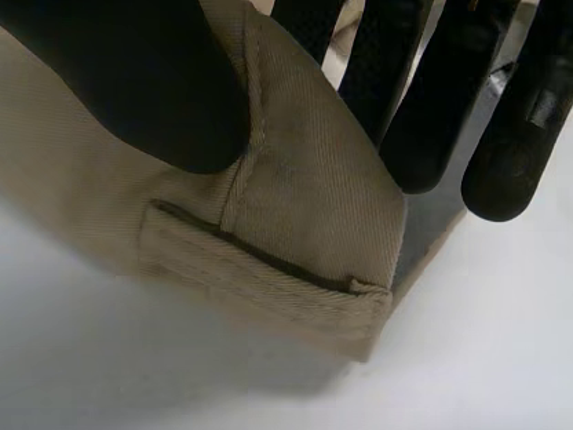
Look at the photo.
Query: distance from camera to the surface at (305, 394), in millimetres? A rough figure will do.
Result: approx. 277 millimeters
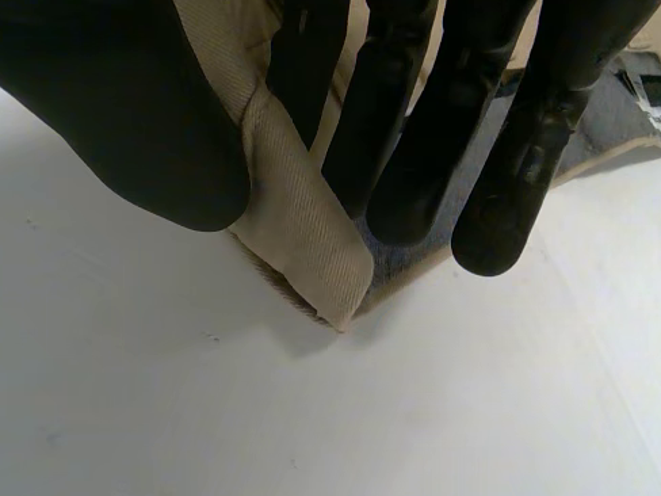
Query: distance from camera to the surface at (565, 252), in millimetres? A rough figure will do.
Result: approx. 212 millimeters
